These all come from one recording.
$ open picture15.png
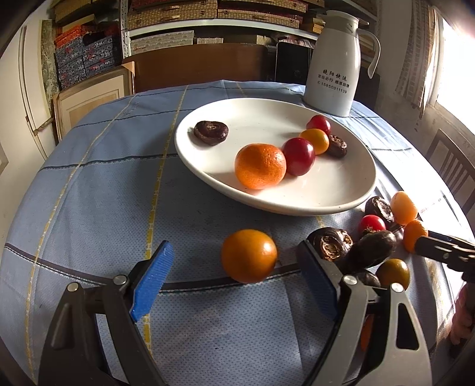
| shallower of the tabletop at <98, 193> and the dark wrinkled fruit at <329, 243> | The dark wrinkled fruit. |
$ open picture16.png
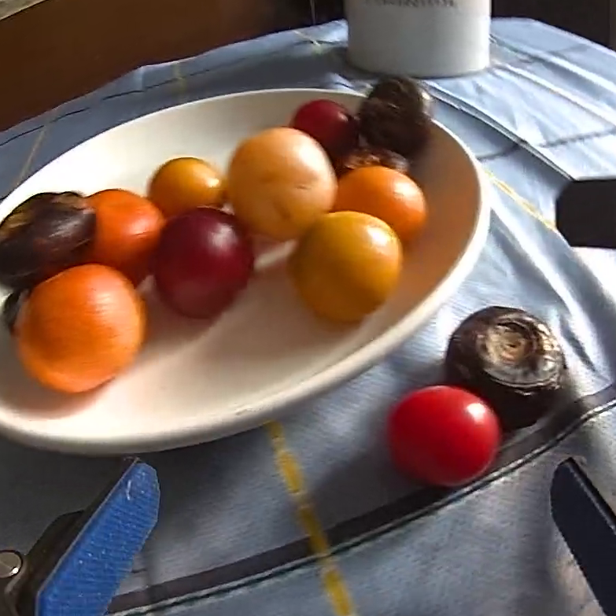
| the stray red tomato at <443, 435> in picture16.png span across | 1.3 inches. |
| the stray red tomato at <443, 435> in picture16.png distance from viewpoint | 4.9 inches. |
